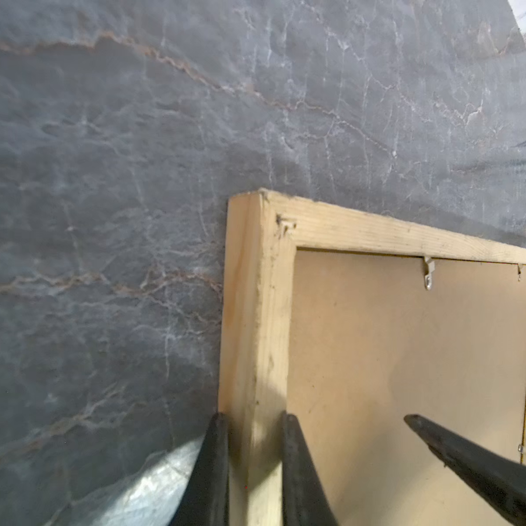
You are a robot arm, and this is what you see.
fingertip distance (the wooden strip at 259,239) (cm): 5.7
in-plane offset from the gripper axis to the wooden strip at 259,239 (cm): 0.2 right, then 5.3 up
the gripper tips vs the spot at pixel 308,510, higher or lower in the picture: higher
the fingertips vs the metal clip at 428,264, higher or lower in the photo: lower
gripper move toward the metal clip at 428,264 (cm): 10.1 right, then 1.0 up, then 8.7 forward
